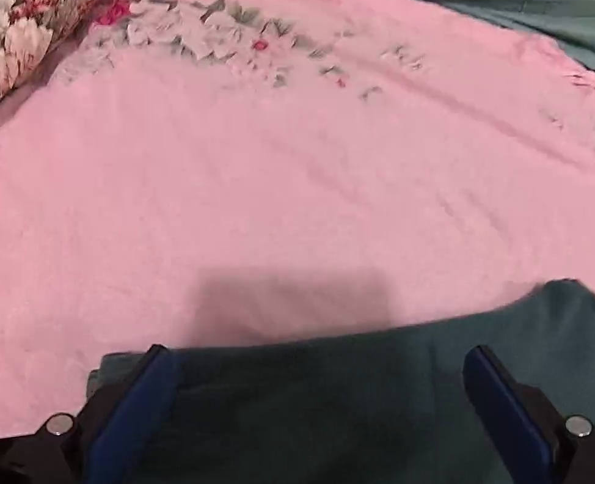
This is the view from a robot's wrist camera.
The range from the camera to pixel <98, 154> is 21.9 cm.
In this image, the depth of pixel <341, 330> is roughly 17.0 cm.
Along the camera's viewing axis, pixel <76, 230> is 18.4 cm out.
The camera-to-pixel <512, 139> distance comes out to 28.3 cm.
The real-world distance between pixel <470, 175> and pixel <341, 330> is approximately 15.6 cm.
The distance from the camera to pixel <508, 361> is 15.2 cm.
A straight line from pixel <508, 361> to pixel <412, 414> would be 5.8 cm long.
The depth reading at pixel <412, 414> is 13.6 cm.
